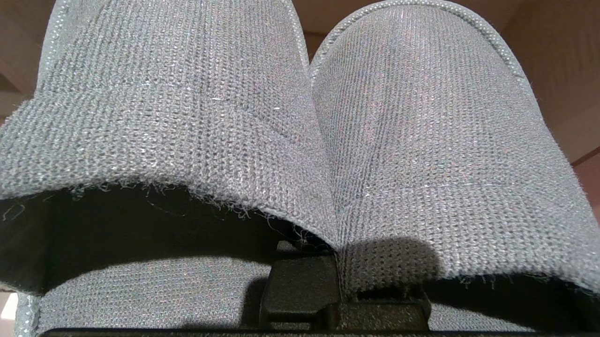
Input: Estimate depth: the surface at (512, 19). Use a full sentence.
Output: Measured from the camera, the surface at (512, 19) is 89.8 cm away.
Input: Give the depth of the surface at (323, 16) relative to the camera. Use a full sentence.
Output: The depth of the surface at (323, 16) is 96.2 cm.
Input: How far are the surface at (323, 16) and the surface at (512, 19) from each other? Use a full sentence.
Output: distance from the surface at (323, 16) to the surface at (512, 19) is roughly 56.9 cm
